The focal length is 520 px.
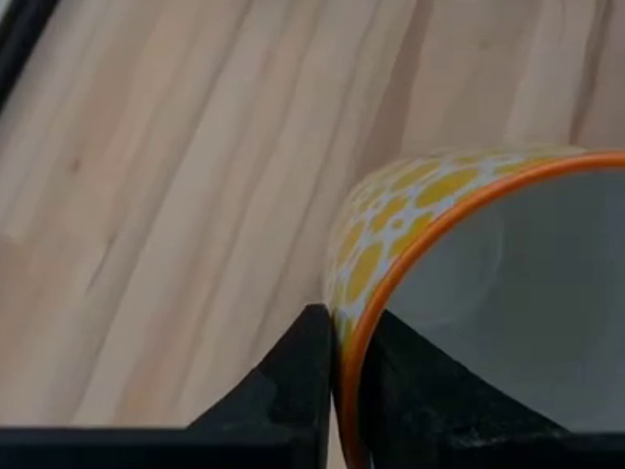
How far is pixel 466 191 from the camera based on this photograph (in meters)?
0.084

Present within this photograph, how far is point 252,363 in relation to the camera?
338 millimetres

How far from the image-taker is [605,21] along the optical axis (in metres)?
0.416

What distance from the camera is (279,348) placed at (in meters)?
0.083

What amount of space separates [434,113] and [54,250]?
288 mm

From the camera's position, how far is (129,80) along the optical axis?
0.376 metres

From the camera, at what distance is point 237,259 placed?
353 mm

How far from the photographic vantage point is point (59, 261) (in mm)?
343

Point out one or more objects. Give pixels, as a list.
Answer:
- orange lip [587,161]

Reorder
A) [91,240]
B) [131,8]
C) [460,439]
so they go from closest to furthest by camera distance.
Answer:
[460,439], [91,240], [131,8]

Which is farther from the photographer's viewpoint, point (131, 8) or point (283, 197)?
point (131, 8)

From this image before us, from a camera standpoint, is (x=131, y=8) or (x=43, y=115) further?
(x=131, y=8)

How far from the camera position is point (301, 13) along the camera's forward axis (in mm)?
399

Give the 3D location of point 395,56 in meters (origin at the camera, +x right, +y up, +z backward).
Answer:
(0.063, 0.136, -0.396)

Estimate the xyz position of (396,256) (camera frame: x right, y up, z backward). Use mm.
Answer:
(13, -4, -83)

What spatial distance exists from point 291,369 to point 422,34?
38.1cm

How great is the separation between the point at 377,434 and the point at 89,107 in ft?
1.161

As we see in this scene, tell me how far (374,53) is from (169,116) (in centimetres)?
16.1
